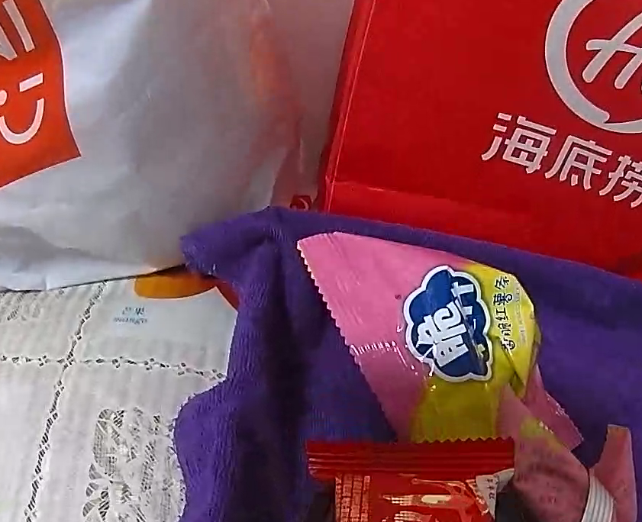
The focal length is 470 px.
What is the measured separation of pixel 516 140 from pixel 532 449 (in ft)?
0.47

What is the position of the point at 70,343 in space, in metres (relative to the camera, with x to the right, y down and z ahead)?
(-0.115, 0.029, 0.191)

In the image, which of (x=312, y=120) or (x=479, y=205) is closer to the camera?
(x=479, y=205)

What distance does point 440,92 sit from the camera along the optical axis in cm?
18.8

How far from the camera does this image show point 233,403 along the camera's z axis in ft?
0.46

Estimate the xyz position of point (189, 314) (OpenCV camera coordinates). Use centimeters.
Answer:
(-6.1, 2.2, 21.0)

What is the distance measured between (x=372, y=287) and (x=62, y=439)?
0.436 ft

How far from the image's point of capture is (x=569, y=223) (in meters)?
0.22

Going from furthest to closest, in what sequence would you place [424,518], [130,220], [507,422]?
[130,220]
[507,422]
[424,518]

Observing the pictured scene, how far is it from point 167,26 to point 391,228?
135mm

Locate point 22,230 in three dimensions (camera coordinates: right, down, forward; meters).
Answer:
(-0.134, -0.023, 0.180)

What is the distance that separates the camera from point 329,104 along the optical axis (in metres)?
0.30

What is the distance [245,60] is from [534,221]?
0.16 meters

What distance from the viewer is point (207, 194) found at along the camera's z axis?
20.6cm

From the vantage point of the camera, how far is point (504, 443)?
10.6 cm

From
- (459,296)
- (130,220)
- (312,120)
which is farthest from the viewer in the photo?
(312,120)

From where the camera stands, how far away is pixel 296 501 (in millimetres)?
142

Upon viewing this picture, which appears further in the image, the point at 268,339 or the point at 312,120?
the point at 312,120

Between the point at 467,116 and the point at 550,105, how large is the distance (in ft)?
0.12

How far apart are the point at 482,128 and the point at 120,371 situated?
186 millimetres

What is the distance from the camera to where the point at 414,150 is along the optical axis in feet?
0.68

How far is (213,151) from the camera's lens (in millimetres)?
195

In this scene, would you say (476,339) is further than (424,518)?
Yes
